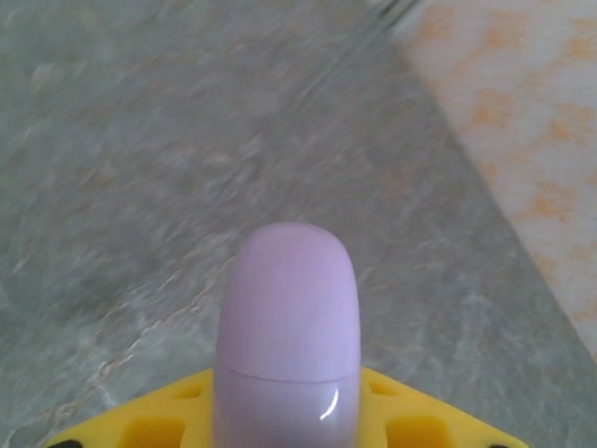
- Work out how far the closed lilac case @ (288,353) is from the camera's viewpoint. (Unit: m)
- 0.055 m.
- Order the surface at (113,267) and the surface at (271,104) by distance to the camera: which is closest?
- The surface at (113,267).
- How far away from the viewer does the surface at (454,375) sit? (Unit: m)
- 0.346 m.
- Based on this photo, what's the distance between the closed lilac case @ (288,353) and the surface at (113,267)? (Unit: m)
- 0.186 m.
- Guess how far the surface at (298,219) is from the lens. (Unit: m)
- 0.316 m.
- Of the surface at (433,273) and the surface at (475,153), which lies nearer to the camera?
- The surface at (433,273).
